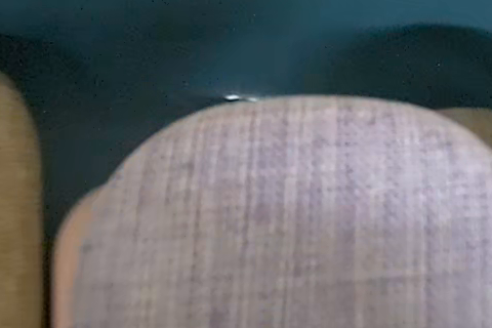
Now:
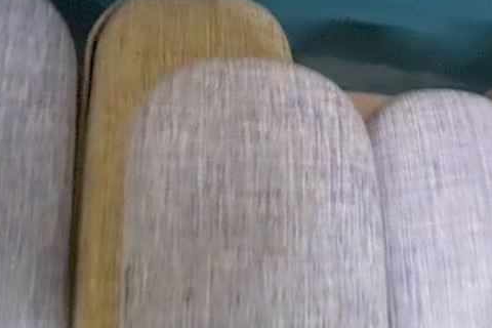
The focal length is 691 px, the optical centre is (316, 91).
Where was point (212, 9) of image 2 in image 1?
out of view
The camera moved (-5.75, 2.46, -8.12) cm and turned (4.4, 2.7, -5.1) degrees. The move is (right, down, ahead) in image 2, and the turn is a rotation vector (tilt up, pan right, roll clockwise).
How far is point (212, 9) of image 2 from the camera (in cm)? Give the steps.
Same point in image 1: out of view, so can't triangulate
Estimated depth ≈ 20.6 cm
